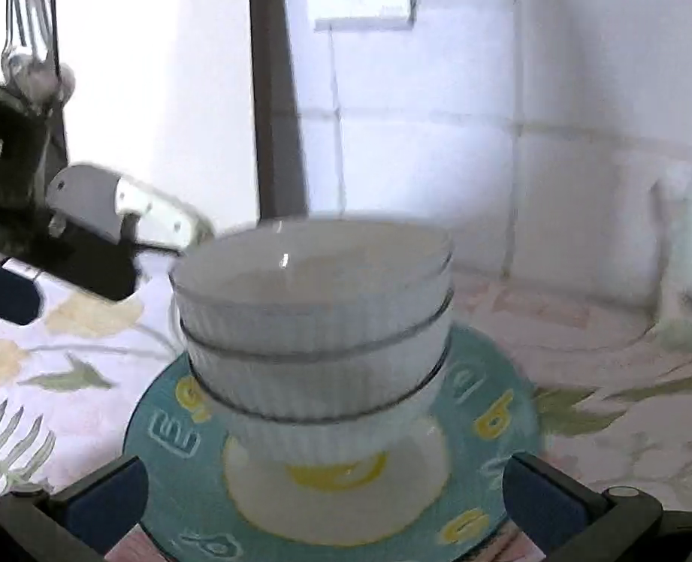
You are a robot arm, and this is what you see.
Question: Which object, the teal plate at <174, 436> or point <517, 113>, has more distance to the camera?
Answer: Point <517, 113>.

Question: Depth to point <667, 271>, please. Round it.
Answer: About 34 cm.

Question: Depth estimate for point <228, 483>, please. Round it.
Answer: About 24 cm.

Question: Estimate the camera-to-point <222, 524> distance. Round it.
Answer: About 22 cm.

